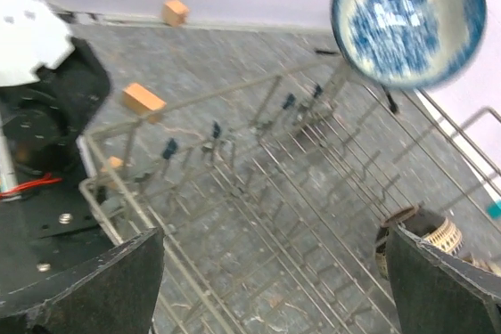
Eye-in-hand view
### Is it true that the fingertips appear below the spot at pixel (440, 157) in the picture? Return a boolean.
True

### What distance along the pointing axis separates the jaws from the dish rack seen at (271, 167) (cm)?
30.7

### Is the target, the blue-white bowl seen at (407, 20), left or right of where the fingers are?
right

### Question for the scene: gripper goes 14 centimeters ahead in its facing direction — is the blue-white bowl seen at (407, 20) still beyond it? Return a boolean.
True

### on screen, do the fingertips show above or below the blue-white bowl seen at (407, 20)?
Below

